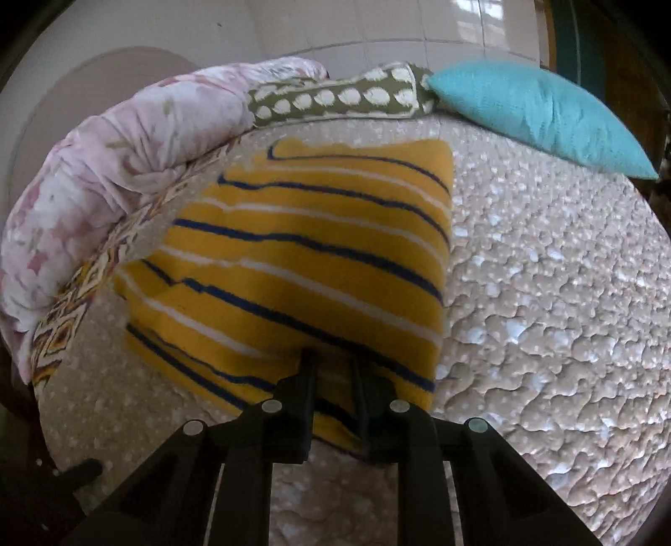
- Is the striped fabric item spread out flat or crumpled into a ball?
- Spread out flat
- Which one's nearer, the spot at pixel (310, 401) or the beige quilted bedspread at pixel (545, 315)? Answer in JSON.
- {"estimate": "spot at pixel (310, 401)"}
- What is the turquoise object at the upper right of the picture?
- A pillow
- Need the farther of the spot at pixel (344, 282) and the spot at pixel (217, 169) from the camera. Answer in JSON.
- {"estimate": "spot at pixel (217, 169)"}
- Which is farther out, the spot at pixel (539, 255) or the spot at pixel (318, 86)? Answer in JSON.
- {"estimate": "spot at pixel (318, 86)"}
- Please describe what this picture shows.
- A black two-fingered gripper is positioned over a yellow striped cloth item lying on a quilted bed, with pillows and a floral bedcover towards the back.
